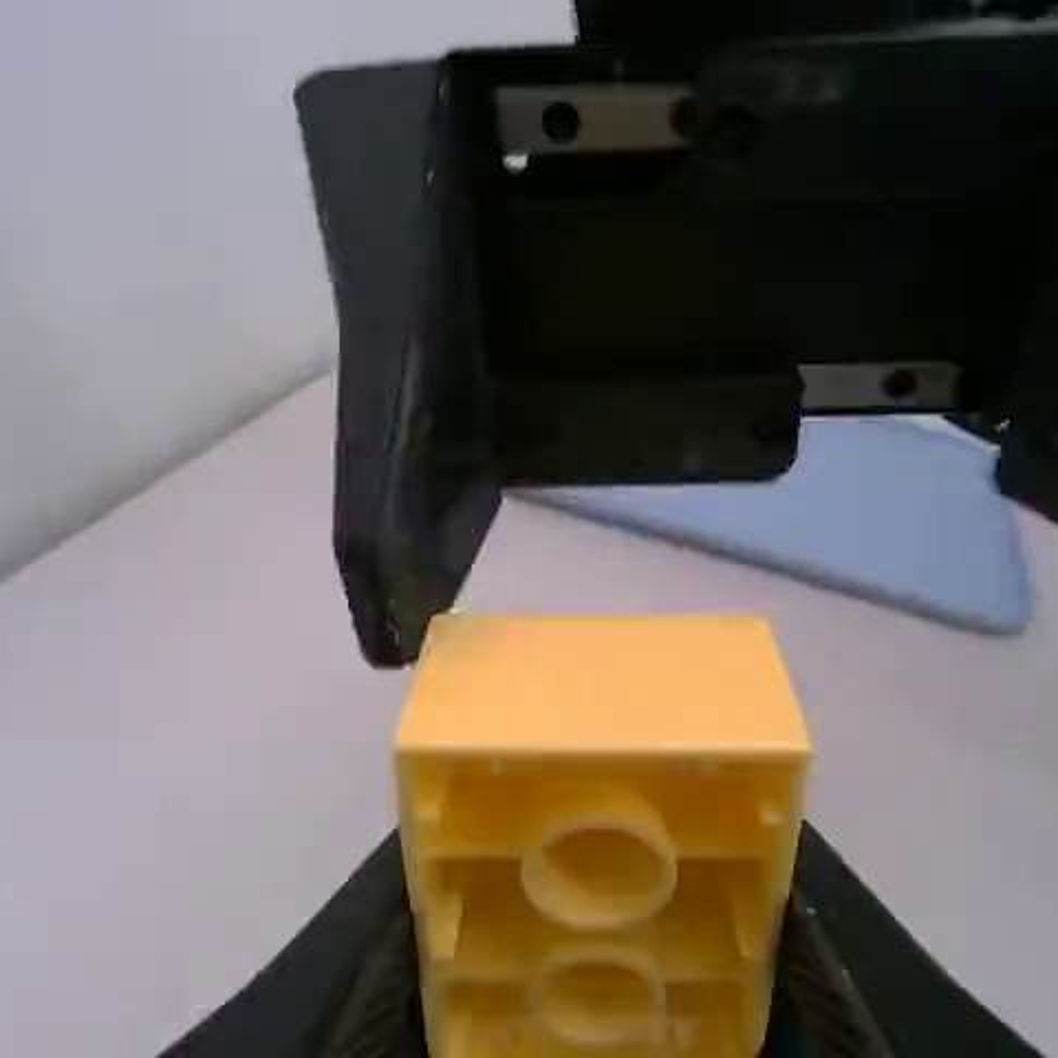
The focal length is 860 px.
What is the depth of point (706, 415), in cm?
14.2
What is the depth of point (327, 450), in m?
0.596
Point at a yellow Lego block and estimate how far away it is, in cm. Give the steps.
Pixel: (605, 770)
Edges: (402, 836), (796, 836)
Size in the image = 796 - 402 = 394 px
Actual size ≈ 3.1 cm
Depth = focal length × actual size / size in the image = 860 × 3.1 / 394 = 6.8 cm
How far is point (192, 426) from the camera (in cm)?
58.5
